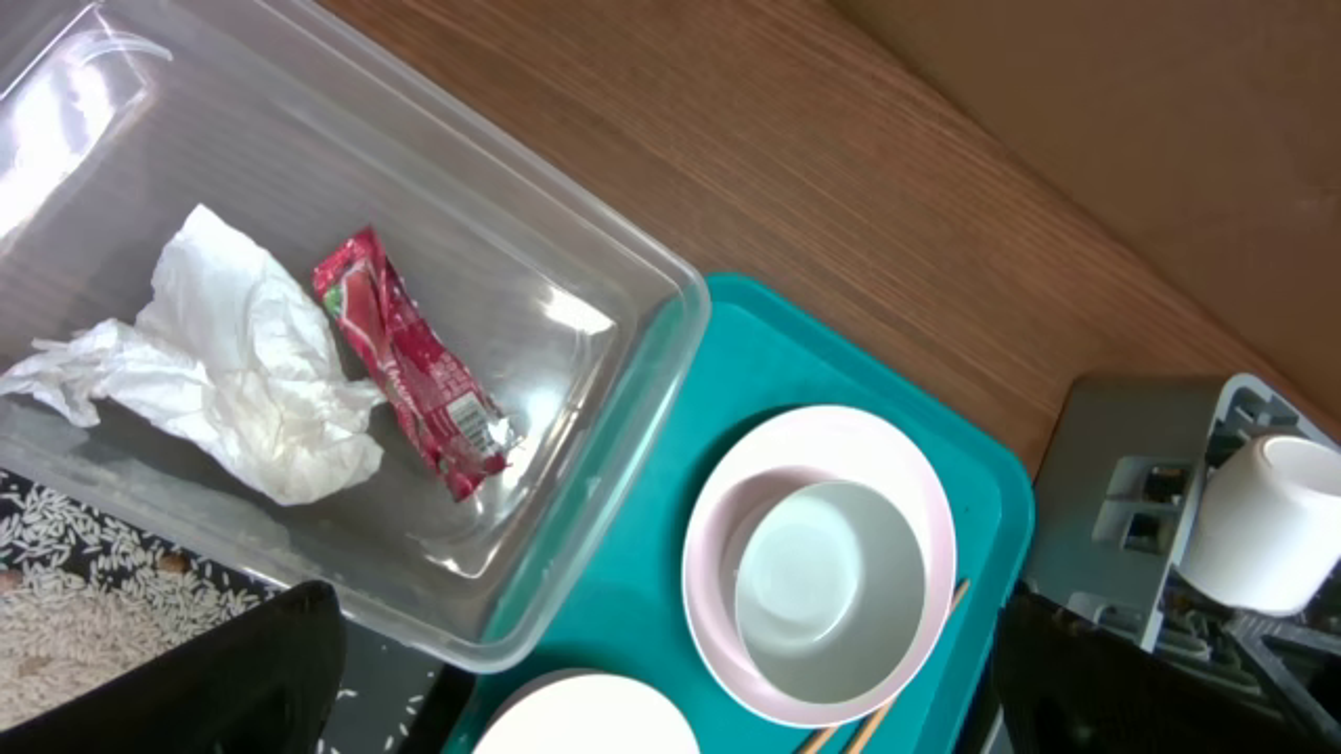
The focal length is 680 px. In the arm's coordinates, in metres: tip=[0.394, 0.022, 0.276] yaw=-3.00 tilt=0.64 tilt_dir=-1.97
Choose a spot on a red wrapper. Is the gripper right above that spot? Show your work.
Red wrapper: at (453, 422)
Spot straight below the gripper: (483, 487)
Offset right in the image ≈ -0.014 m
Offset up in the image ≈ 0.032 m
Image right, in the arm's axes = (cos(yaw), sin(yaw)) = (cos(-3.00), sin(-3.00)) = (-0.990, -0.141)
Image up, in the arm's axes = (-sin(yaw), cos(yaw)) = (0.141, -0.990)
Move = offset right × image right + offset up × image up = -0.014 × (-0.990, -0.141) + 0.032 × (0.141, -0.990) = (0.018, -0.030) m
Goal = tip + move = (0.394, 0.022) + (0.018, -0.030) = (0.412, -0.008) m
Length of the move = √(0.018² + (-0.030)²) = 0.035 m
Lined up (within 0.02 m)? 0.035 ≥ 0.02, so no
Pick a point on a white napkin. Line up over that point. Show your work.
White napkin: at (221, 367)
Spot straight below the gripper: (483, 487)
Offset right in the image ≈ -0.110 m
Offset up in the image ≈ 0.053 m
Image right, in the arm's axes = (cos(yaw), sin(yaw)) = (cos(-3.00), sin(-3.00)) = (-0.990, -0.141)
Image up, in the arm's axes = (-sin(yaw), cos(yaw)) = (0.141, -0.990)
Move = offset right × image right + offset up × image up = -0.110 × (-0.990, -0.141) + 0.053 × (0.141, -0.990) = (0.116, -0.037) m
Goal = tip + move = (0.394, 0.022) + (0.116, -0.037) = (0.510, -0.015) m
Length of the move = √(0.116² + (-0.037)²) = 0.122 m
Already lined up (within 0.02 m)? 0.122 ≥ 0.02, so no
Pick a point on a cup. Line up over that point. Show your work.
Cup: at (1264, 543)
Spot straight below the gripper: (483, 487)
Offset right in the image ≈ 0.399 m
Offset up in the image ≈ -0.030 m
Image right, in the arm's axes = (cos(yaw), sin(yaw)) = (cos(-3.00), sin(-3.00)) = (-0.990, -0.141)
Image up, in the arm's axes = (-sin(yaw), cos(yaw)) = (0.141, -0.990)
Move = offset right × image right + offset up × image up = 0.399 × (-0.990, -0.141) + (-0.030) × (0.141, -0.990) = (-0.399, -0.027) m
Goal = tip + move = (0.394, 0.022) + (-0.399, -0.027) = (-0.005, -0.005) m
Length of the move = √((-0.399)² + (-0.027)²) = 0.400 m
Already lined up (within 0.02 m)? 0.400 ≥ 0.02, so no
